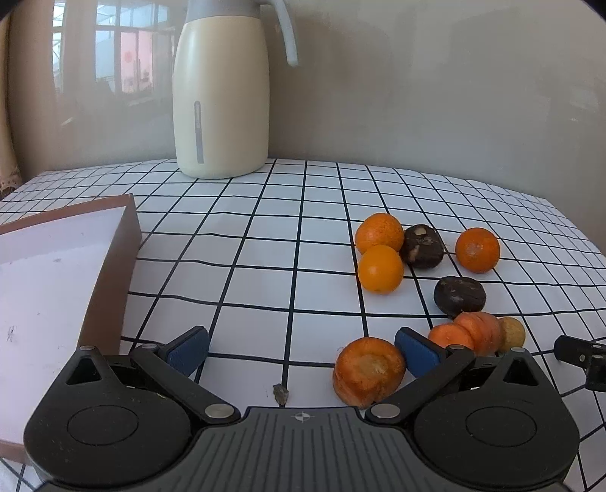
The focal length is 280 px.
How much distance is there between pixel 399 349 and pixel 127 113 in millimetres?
541

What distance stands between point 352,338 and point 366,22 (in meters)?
0.43

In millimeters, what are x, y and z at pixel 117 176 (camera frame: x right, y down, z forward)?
(-291, -131, 362)

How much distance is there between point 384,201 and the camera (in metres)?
0.32

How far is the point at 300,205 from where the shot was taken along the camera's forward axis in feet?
0.98

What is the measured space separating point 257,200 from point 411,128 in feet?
0.94

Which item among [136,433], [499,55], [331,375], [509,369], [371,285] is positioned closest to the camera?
[136,433]

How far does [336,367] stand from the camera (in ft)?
0.42

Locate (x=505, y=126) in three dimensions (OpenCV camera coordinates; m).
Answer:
(0.366, -0.240, 0.370)

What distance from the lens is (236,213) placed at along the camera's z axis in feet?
0.92

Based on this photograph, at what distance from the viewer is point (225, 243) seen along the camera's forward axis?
23.6 centimetres

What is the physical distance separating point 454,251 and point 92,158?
0.64 metres

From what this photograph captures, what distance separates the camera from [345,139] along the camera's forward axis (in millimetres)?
419

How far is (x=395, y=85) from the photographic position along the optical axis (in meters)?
0.36

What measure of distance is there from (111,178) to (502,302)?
525 mm

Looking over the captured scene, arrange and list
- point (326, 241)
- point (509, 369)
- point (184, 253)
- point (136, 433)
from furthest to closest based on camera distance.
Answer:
point (326, 241) > point (184, 253) > point (509, 369) > point (136, 433)

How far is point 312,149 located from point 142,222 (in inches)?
11.24

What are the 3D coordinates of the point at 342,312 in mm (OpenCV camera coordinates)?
(27, 35, 182)

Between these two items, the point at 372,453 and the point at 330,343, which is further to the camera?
the point at 330,343

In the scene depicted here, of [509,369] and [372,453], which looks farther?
[509,369]

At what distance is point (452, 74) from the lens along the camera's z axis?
0.33m

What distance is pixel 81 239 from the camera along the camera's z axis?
20.7cm

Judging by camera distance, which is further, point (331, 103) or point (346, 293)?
point (331, 103)
